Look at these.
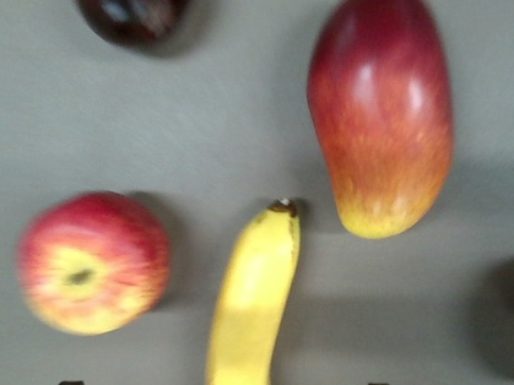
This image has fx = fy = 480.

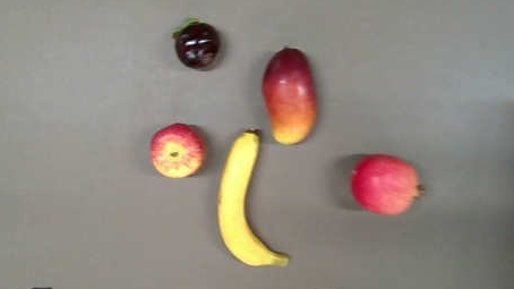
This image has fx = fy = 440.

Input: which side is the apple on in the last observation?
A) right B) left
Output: B) left
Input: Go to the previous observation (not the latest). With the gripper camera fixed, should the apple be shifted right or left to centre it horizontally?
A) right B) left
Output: A) right
